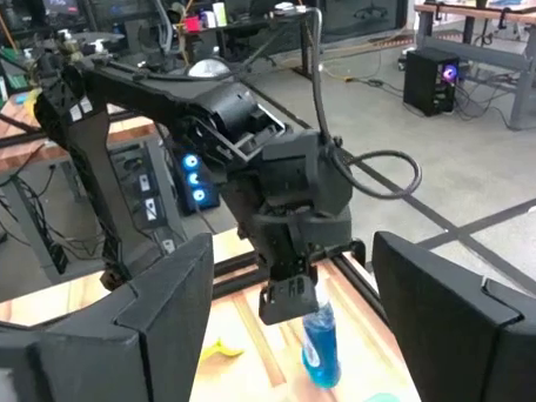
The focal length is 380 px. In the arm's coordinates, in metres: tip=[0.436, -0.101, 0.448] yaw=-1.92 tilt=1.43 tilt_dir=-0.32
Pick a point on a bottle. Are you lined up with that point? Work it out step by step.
Bottle: pixel (319, 321)
Spot straight below the gripper: below the image
Error right in the image ≈ 0.008 m
Error up in the image ≈ 0.257 m
Image right, in the arm's axes = (cos(yaw), sin(yaw)) = (cos(-1.92), sin(-1.92)) = (-0.342, -0.940)
Image up, in the arm's axes = (-sin(yaw), cos(yaw)) = (0.940, -0.342)
Move = error right × image right + error up × image up = 0.008 × (-0.342, -0.940) + 0.257 × (0.940, -0.342) = (0.239, -0.095) m
New position = tip + move = (0.436, -0.101) + (0.239, -0.095) = (0.675, -0.196) m
Distance to move = √(0.239² + (-0.095)²) = 0.257 m
Lined up (within 0.02 m)? 0.257 ≥ 0.02, so no
